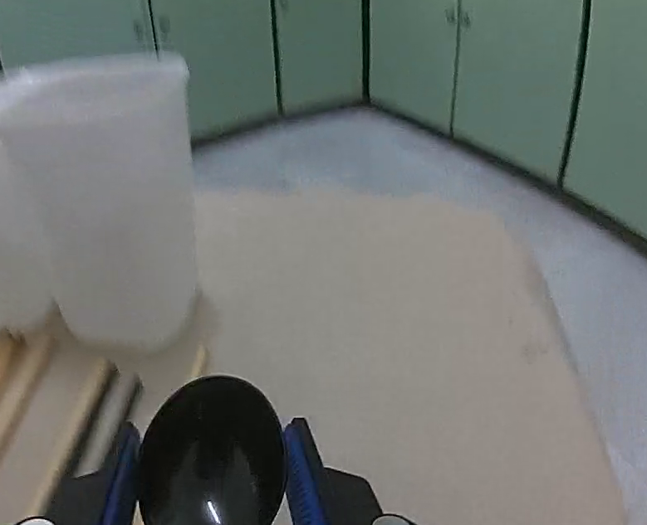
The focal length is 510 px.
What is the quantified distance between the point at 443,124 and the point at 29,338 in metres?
1.756

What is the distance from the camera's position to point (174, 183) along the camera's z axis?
198mm

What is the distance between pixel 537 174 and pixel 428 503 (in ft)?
5.044

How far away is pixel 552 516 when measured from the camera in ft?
0.548

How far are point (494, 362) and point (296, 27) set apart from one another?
5.741 feet

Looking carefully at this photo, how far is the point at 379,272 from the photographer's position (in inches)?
11.48

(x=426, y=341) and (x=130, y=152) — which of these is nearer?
(x=130, y=152)

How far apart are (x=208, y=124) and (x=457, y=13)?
3.094ft

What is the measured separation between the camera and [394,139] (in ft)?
5.982

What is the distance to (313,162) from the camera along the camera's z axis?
63.72 inches

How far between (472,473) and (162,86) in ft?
0.632

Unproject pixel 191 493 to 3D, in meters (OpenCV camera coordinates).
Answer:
(-0.027, 0.050, 0.099)

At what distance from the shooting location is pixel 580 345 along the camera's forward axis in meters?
0.973

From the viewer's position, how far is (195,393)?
0.113 metres

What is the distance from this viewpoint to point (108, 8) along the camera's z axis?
1.278m

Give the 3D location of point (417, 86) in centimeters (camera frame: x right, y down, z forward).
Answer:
(37.4, -65.7, 182.6)

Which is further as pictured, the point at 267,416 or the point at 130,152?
the point at 130,152

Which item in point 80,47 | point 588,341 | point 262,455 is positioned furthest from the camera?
point 80,47

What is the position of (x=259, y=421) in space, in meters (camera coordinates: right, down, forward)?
(-0.014, 0.037, 0.113)

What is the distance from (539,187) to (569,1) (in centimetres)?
59.9

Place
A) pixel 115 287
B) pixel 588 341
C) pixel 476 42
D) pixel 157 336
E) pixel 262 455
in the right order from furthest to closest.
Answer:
pixel 476 42
pixel 588 341
pixel 157 336
pixel 115 287
pixel 262 455

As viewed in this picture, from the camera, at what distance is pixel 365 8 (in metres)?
1.857
